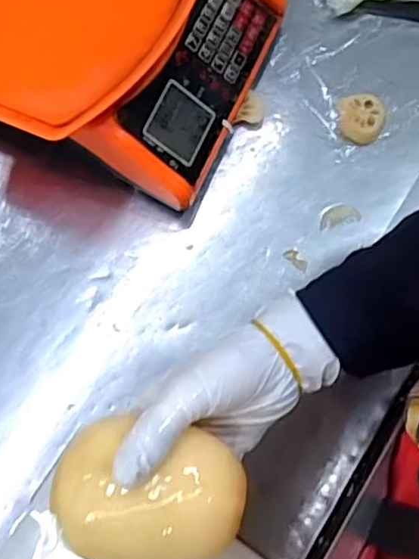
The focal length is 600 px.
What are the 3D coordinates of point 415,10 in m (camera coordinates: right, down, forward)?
(0.198, -0.261, 0.585)

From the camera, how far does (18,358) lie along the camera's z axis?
0.52 m

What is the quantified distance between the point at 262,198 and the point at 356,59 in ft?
0.57

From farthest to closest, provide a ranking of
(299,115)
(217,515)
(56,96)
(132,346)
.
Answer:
(299,115)
(132,346)
(56,96)
(217,515)

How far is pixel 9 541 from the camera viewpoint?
476 mm

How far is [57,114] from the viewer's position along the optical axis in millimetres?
456

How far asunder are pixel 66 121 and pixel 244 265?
201 millimetres

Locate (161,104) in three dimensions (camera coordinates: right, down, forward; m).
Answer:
(-0.042, -0.153, 0.516)

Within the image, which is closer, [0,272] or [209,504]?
[209,504]

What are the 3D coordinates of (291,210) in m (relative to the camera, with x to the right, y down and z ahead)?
(0.075, -0.064, 0.561)

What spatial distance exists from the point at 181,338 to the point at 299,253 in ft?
0.43

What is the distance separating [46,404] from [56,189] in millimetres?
202

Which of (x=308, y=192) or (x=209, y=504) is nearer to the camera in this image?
(x=209, y=504)

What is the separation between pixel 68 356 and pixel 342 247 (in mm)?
262

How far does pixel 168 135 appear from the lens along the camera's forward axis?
518 millimetres

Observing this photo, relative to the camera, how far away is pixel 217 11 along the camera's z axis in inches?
21.27

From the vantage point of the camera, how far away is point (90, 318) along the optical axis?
0.53m

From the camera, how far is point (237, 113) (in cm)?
57.5

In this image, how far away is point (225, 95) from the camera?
54.4cm

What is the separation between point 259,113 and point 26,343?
1.002ft

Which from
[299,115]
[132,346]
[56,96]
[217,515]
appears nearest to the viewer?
[217,515]

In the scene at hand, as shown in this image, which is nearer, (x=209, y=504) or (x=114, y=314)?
(x=209, y=504)

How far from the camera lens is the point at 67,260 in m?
0.55
